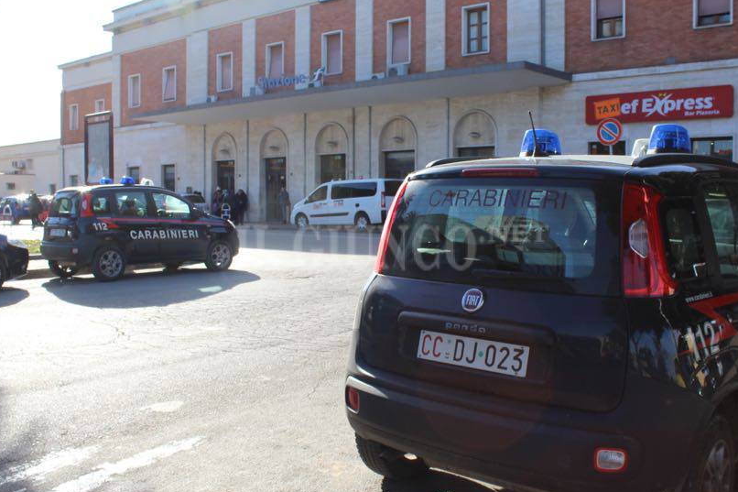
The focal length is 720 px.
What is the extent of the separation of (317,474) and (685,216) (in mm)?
2255

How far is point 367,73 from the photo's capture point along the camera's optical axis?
29546 millimetres

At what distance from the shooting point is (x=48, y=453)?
13.6 feet

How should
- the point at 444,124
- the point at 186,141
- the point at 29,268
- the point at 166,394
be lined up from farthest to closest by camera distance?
the point at 186,141 > the point at 444,124 > the point at 29,268 > the point at 166,394

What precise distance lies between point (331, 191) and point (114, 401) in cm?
2114

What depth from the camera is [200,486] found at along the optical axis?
3690mm

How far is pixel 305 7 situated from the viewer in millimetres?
31590

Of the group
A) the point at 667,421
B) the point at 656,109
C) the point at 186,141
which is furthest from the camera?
the point at 186,141

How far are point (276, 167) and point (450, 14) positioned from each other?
36.9ft

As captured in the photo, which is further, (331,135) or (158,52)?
(158,52)

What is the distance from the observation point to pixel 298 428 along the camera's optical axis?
457 centimetres

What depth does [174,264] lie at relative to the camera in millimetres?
13337

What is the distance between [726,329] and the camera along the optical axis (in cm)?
300

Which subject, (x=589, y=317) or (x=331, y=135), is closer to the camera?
(x=589, y=317)

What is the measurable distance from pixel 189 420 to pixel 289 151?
28825 millimetres

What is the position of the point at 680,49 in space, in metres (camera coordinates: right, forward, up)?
(9.72, 22.21, 6.11)

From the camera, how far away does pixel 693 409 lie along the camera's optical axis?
8.78 feet

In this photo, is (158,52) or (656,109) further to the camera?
(158,52)

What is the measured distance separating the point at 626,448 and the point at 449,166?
4.93 feet

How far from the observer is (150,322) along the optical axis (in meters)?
8.33

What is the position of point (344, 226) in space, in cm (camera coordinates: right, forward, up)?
(-88, 2620, 70)

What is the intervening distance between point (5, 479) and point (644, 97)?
22560mm

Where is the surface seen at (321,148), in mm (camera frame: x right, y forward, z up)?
(-2078, 31863, 4293)
